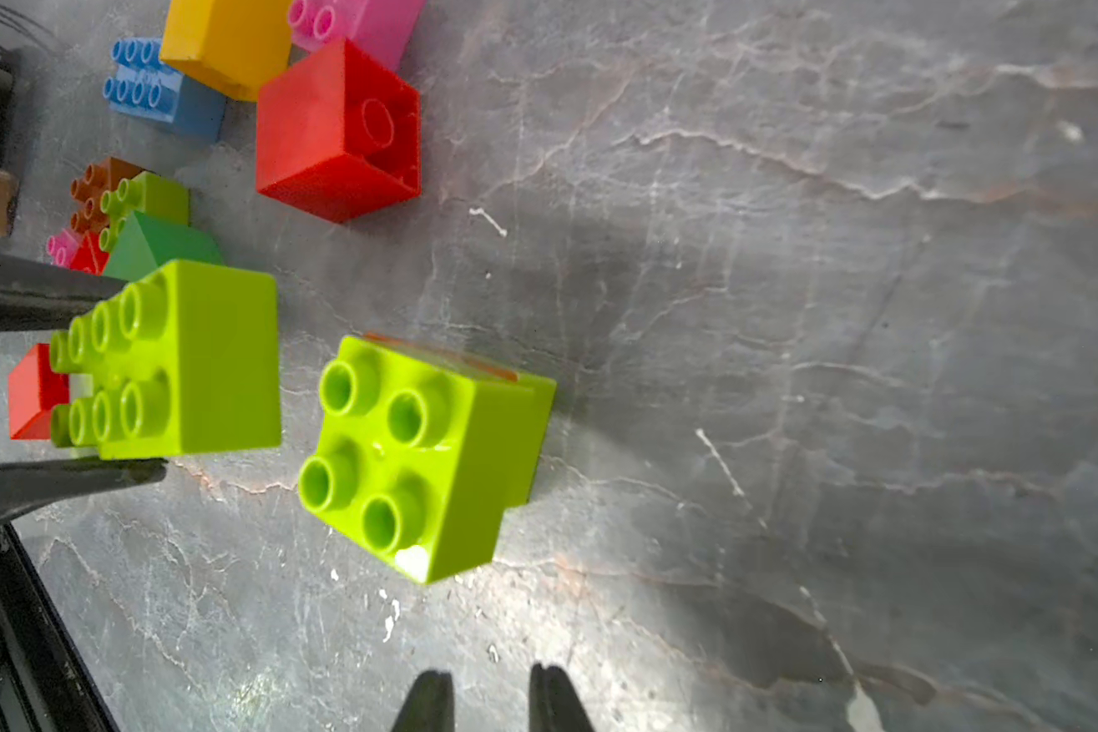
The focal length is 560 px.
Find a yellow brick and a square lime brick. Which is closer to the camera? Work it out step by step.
Yellow brick: pixel (230, 38), depth ≈ 19.8 cm
Square lime brick: pixel (174, 348), depth ≈ 9.5 cm
Depths: 9.5 < 19.8
Answer: square lime brick
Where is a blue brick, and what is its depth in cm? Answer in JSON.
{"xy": [151, 91], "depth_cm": 22.7}
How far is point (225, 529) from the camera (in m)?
0.217
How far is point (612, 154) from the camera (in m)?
0.138
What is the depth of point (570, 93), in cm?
14.6
